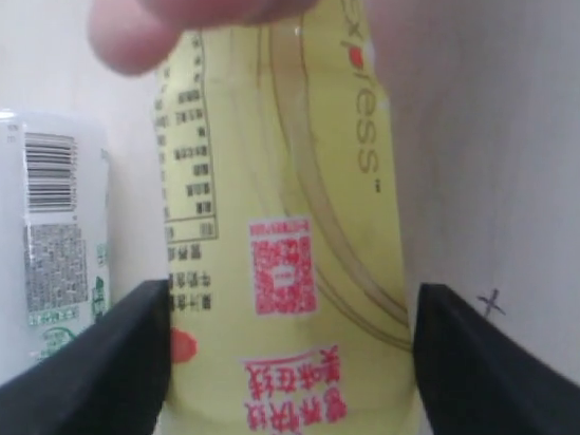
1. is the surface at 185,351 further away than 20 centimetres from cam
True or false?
false
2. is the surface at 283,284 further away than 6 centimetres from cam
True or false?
true
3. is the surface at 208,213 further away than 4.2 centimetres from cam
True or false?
true
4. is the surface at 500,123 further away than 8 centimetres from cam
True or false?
true
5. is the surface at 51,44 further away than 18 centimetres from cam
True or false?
true
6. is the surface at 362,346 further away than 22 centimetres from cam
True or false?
false
